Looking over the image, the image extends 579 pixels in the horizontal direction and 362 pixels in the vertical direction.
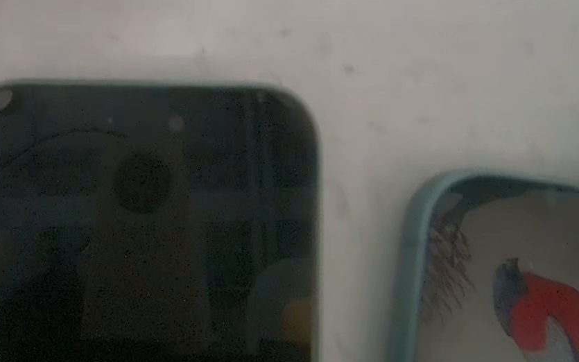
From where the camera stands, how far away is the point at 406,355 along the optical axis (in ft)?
0.34

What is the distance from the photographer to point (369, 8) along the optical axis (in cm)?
11.0

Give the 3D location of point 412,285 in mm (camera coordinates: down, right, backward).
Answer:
(19, 22, -104)

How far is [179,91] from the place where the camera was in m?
0.09

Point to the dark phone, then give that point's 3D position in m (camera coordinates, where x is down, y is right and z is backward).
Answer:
(136, 270), at (0.015, -0.028, -0.082)

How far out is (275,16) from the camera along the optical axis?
0.340ft

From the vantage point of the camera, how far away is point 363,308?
107 mm

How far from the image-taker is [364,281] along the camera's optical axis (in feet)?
0.35

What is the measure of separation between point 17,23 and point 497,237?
0.343ft

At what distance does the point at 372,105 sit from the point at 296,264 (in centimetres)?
3.8

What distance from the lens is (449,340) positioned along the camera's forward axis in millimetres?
105

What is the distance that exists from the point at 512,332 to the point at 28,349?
9.3cm

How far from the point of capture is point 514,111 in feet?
0.39

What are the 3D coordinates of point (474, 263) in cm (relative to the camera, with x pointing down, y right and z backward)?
(1.5, 3.4, -10.7)

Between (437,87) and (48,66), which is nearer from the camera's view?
(48,66)

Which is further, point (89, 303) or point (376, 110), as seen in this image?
point (376, 110)
